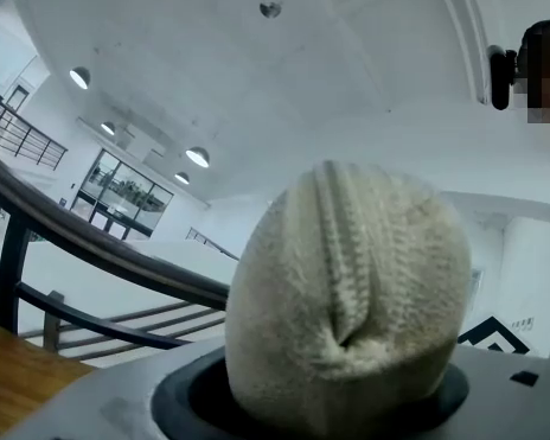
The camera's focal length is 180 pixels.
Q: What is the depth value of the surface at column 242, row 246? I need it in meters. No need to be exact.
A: 3.36 m from the camera.
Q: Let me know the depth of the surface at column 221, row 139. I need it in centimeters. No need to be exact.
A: Roughly 417 cm.
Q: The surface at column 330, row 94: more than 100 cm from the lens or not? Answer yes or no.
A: yes
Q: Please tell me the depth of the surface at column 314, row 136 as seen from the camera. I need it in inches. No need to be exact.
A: Roughly 113 in from the viewpoint.
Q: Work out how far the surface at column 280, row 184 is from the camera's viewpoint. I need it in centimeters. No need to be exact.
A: 283 cm.
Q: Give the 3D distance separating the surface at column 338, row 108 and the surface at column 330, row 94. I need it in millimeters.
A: Approximately 249 mm.
